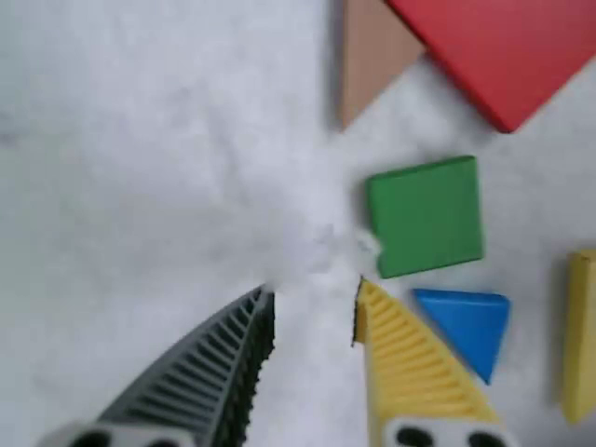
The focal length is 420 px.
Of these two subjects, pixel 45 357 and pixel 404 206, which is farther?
pixel 45 357

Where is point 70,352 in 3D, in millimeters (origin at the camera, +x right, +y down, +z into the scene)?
(-87, 49, 162)

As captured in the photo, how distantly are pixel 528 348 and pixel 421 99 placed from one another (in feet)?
0.330

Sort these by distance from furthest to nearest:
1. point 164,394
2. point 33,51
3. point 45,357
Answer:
point 45,357
point 33,51
point 164,394

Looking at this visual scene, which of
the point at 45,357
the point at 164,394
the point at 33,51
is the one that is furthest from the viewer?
the point at 45,357

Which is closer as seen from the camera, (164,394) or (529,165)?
(164,394)

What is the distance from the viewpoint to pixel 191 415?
0.081m

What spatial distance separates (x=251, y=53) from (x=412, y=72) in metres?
0.052

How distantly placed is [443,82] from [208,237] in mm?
95

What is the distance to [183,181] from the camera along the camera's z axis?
0.146m

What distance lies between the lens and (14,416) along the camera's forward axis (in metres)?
0.169

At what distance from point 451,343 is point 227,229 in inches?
3.65

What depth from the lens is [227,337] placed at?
10.4cm

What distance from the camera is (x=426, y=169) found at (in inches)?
5.37

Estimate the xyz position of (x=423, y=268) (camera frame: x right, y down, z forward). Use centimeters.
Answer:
(4.2, 1.4, 14.1)

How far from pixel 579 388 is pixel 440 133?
0.107 meters

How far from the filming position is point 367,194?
5.62 inches

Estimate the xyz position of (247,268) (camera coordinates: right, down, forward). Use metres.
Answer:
(-0.018, 0.016, 0.153)

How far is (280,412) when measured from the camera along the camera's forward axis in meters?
0.165

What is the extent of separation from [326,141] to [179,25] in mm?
60

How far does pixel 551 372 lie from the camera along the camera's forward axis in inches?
6.31

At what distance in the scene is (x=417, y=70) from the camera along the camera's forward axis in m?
0.136

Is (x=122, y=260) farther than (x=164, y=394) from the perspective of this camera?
Yes
